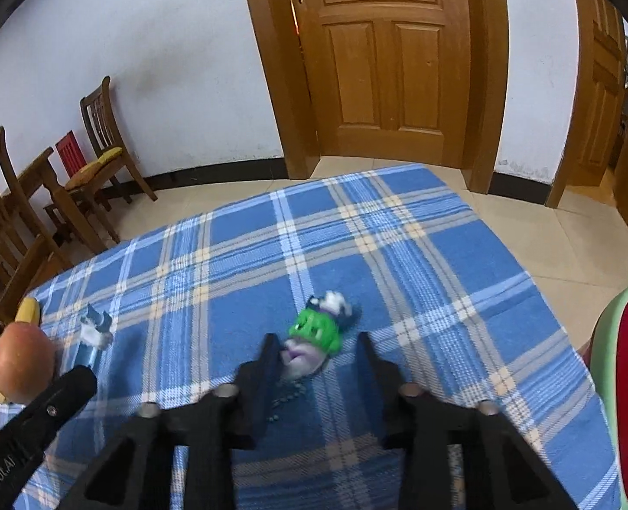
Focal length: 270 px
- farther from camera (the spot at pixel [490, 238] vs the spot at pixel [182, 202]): The spot at pixel [182, 202]
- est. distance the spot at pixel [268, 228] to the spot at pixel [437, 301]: 12.9 cm
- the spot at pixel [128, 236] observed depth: 130.7 cm
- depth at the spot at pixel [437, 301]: 13.6 cm
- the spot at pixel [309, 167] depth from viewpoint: 130.3 cm
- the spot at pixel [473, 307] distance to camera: 12.8 cm
